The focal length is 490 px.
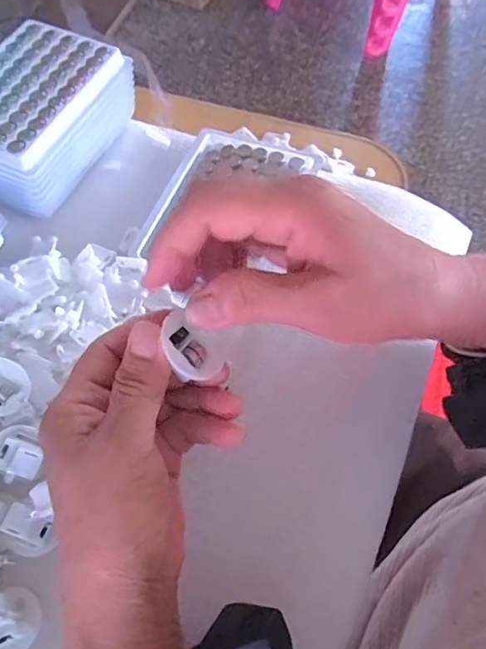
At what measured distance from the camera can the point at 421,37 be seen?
1711 mm

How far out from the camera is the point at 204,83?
5.317 ft

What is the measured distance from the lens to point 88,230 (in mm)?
353

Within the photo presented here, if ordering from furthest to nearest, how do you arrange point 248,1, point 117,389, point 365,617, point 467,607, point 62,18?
point 62,18 → point 248,1 → point 365,617 → point 467,607 → point 117,389

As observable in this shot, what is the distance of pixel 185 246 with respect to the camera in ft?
0.68

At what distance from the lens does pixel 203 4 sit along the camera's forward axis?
5.945 ft

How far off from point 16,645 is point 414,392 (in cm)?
25.4

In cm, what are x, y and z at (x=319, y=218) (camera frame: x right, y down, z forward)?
(2.9, -3.9, 19.9)

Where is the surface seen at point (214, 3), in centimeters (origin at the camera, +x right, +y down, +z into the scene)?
(-10.1, -103.8, 183.0)

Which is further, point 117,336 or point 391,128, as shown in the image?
point 391,128

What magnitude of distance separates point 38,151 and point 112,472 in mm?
247

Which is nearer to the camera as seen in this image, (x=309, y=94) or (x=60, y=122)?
(x=60, y=122)

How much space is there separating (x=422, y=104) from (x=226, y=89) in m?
0.58

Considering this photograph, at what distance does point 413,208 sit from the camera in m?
0.37

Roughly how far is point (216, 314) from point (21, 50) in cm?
29.7

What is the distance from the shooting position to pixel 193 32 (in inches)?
68.33

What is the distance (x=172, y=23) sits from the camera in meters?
1.76

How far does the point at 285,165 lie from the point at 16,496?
28.4cm

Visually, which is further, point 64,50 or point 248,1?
point 248,1

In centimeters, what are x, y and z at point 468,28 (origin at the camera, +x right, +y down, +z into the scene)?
(70.4, -90.1, 173.0)

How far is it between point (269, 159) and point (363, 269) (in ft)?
0.68

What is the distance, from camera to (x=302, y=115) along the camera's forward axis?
1555mm

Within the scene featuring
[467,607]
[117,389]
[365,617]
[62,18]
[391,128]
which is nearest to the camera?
[117,389]
